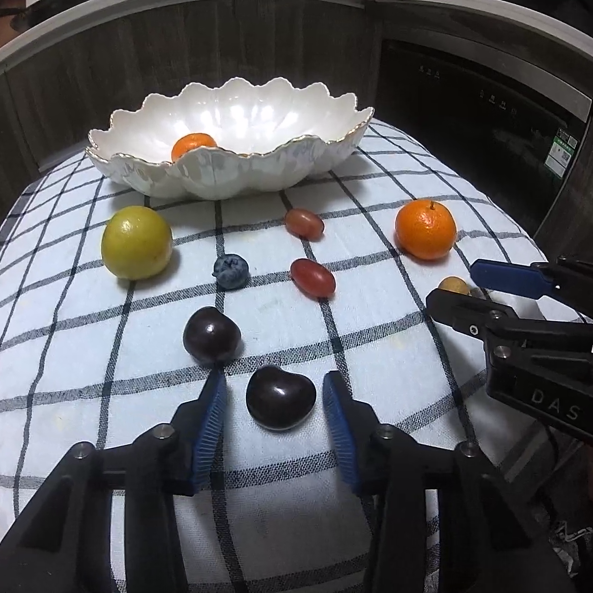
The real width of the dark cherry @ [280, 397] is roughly 28 mm.
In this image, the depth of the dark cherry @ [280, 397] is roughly 107 mm.
